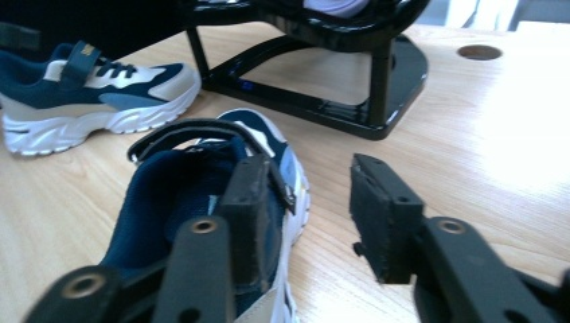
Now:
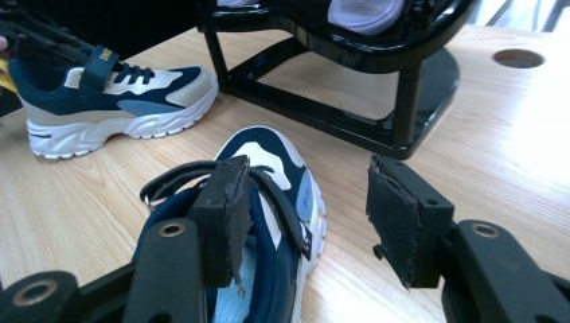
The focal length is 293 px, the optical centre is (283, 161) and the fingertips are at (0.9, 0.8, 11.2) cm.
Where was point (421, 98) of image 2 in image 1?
[394, 84]
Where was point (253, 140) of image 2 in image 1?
[237, 120]
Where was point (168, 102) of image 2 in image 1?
[151, 96]
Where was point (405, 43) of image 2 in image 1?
[375, 23]
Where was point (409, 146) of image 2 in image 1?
[385, 125]
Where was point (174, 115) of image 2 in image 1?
[157, 108]
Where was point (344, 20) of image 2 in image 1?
[319, 6]
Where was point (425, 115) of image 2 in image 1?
[398, 100]
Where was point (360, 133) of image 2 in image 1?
[339, 117]
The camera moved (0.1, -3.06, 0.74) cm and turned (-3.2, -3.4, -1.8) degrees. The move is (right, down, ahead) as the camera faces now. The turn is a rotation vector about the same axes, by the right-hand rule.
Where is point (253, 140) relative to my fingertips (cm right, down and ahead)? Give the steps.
Match in image 1: (237, 120)
Lens distortion: small
Without the rotation = (237, 120) rotated by (3.2, 3.4, 1.8) degrees = (256, 102)
Shift in y = 102 - 140 = -38 px
Pixels from centre = 102 - 161 = -59 px
Depth = (focal length * move down - pixels from centre * move ahead) / shift = (293 * (-3.06) - (-59) * 0.74) / (-38) = (-896.58 - (-43.66)) / (-38) = -852.92 / (-38) = 22.4 cm
Right of the camera = (x - centre x) * depth / focal length = (253 - 283) * 22.4 / 293 = -2.3 cm
Down from the camera = (y - centre y) * depth / focal length = (140 - 161) * 22.4 / 293 = -1.6 cm
From the fingertips = (right, down, depth) - fingertips = (-2.3, -1.6, 22.4) - (0.9, 0.8, 11.2) = (-3.2, -2.4, 11.2) cm
Would the fingertips close on that exact spot? no
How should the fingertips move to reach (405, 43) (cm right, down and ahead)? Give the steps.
Match in image 1: (375, 23)
Lens distortion: small
Without the rotation = (375, 23) rotated by (3.2, 3.4, 1.8) degrees = (402, 3)
Shift in y = 3 - 43 = -40 px
Pixels from centre = 3 - 161 = -158 px
Depth = (focal length * move down - pixels from centre * move ahead) / shift = (293 * (-3.06) - (-158) * 0.74) / (-40) = (-896.58 - (-116.92)) / (-40) = -779.66 / (-40) = 19.5 cm
Right of the camera = (x - centre x) * depth / focal length = (405 - 283) * 19.5 / 293 = 8.1 cm
Down from the camera = (y - centre y) * depth / focal length = (43 - 161) * 19.5 / 293 = -7.9 cm
From the fingertips = (right, down, depth) - fingertips = (8.1, -7.9, 19.5) - (0.9, 0.8, 11.2) = (7.2, -8.7, 8.3) cm
Would the fingertips close on that exact spot? no
